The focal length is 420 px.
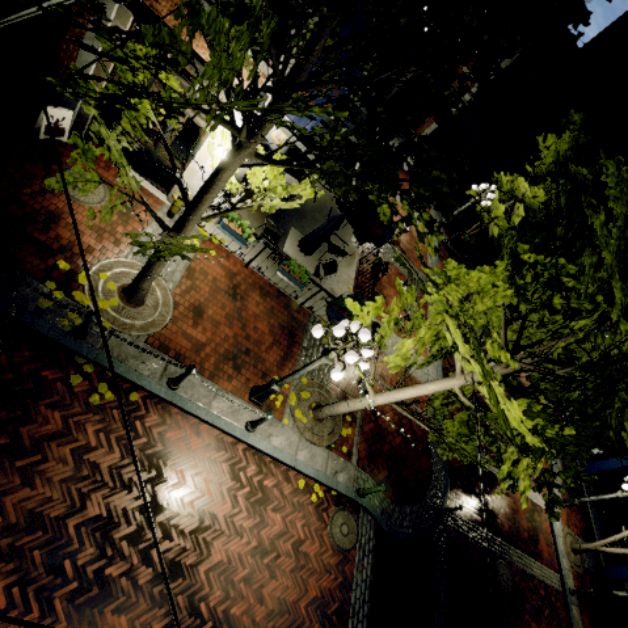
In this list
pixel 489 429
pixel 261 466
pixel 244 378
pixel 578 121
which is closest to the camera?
pixel 489 429

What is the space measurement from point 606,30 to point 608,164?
133ft

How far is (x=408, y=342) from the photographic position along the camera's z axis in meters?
8.01

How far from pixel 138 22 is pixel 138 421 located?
25.1 ft

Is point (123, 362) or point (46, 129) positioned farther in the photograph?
point (46, 129)

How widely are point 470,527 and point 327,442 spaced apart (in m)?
6.69

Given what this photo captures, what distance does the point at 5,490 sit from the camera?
620 cm

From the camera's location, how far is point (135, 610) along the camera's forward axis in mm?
6529

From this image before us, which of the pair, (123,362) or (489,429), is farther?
(123,362)

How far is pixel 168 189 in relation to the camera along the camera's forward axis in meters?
10.9

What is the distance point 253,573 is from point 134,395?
14.1 ft

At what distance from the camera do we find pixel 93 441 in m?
7.33

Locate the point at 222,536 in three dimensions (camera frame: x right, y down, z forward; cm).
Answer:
(-183, 443, 801)

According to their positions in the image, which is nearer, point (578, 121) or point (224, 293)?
point (224, 293)

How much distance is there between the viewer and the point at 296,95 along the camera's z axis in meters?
4.20

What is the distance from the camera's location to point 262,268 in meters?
12.3

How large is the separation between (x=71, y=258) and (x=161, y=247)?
13.5 feet

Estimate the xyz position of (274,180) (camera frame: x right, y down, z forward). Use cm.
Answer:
(-81, -268, 875)

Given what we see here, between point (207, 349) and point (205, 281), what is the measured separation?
1.90 m

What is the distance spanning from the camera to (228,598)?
7.55 meters

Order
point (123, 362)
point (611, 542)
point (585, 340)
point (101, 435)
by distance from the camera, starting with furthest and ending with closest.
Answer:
1. point (611, 542)
2. point (123, 362)
3. point (101, 435)
4. point (585, 340)

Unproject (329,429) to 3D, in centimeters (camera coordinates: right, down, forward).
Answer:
(41, 313, 1110)

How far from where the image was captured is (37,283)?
7852mm
